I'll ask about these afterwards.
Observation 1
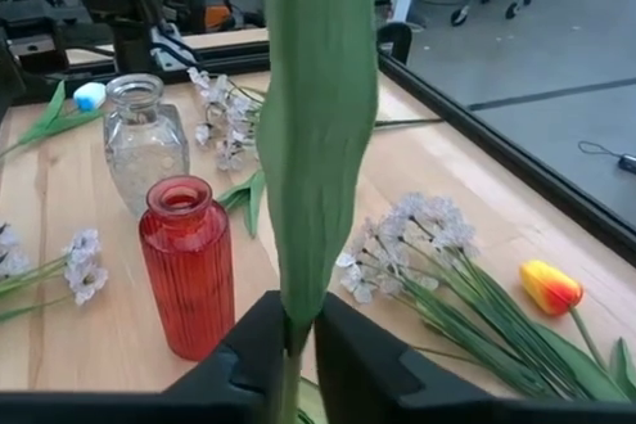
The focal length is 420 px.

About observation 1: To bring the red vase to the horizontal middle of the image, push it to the right.
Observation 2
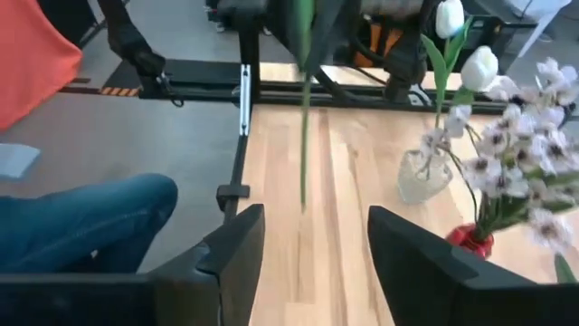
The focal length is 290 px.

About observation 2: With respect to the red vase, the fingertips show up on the left side of the frame.
